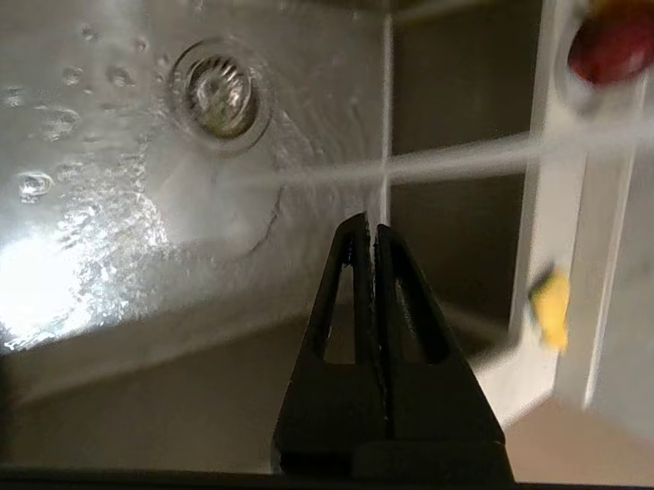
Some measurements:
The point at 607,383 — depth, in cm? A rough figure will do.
The point at 607,383 sits about 57 centimeters away.
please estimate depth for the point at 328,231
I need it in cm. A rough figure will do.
The camera is 60 centimeters from the point at 328,231.
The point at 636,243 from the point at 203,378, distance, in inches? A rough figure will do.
I'd say 20 inches.
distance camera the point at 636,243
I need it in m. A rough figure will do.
Looks like 0.52 meters.
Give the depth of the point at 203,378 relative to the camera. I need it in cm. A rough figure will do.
It's about 45 centimeters away.
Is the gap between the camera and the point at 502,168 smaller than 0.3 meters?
no
